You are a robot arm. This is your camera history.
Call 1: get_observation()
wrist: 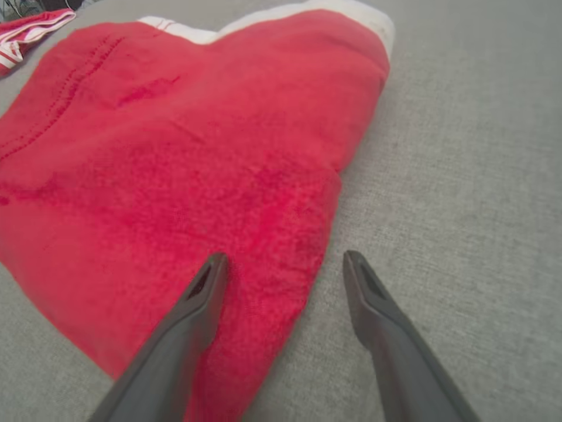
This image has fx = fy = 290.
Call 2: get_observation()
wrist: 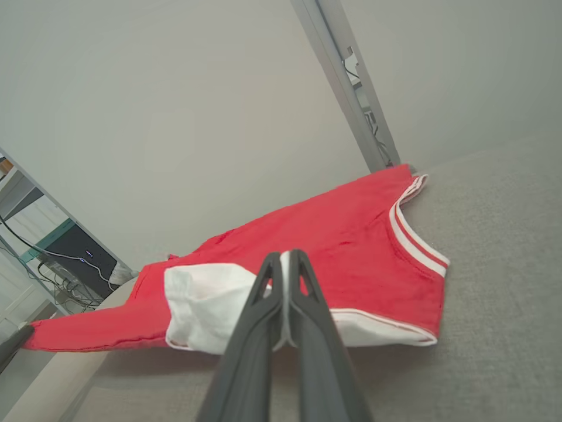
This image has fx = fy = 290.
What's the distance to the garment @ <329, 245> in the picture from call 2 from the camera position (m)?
0.278
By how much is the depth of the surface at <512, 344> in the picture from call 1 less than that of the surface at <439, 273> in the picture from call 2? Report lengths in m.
0.112
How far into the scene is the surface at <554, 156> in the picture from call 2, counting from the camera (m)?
0.244
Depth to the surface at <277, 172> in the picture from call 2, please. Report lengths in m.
0.716
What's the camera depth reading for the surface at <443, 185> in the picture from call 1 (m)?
0.117
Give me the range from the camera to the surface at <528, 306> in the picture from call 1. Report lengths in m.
0.086
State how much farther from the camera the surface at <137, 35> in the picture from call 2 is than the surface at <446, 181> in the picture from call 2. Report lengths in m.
0.329
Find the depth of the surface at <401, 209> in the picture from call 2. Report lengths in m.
0.289
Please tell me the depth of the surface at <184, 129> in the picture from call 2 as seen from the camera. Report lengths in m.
0.720
